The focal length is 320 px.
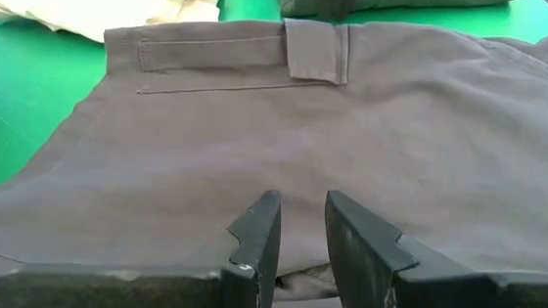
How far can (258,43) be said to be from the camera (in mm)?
264

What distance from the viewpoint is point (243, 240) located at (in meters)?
0.069

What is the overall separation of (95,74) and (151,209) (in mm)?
200

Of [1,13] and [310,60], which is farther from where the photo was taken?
[1,13]

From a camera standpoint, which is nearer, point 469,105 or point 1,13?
point 469,105

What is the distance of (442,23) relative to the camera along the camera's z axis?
0.356 m

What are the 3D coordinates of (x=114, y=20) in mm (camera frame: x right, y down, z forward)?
(-156, -131, 301)

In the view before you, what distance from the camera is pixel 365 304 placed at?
7.1cm

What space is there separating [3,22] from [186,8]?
0.256 meters

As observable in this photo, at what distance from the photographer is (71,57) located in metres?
0.337

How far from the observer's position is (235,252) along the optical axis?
64 millimetres

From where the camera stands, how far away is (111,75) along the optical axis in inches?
11.18

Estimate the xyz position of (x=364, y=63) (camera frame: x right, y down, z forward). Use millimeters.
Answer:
(72, -72, 253)

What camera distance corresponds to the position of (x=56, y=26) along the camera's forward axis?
0.337 meters

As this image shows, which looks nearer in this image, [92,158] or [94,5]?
[92,158]

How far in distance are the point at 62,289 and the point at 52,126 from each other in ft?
0.950

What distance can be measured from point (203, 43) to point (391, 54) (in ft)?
0.512

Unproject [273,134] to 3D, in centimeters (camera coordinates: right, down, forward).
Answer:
(-0.1, -1.4, 22.7)

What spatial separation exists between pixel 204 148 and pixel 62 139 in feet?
0.389

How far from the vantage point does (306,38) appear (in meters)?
0.256
